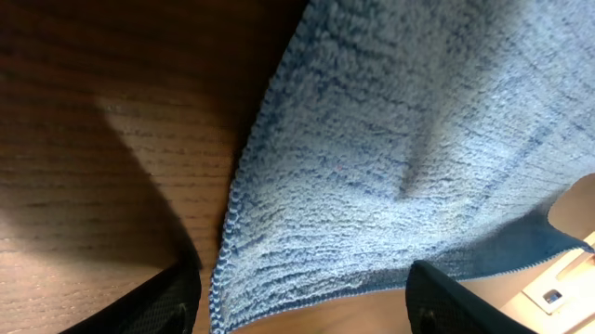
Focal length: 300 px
tool tip to the blue cloth at column 422, row 135 (metres):
0.061
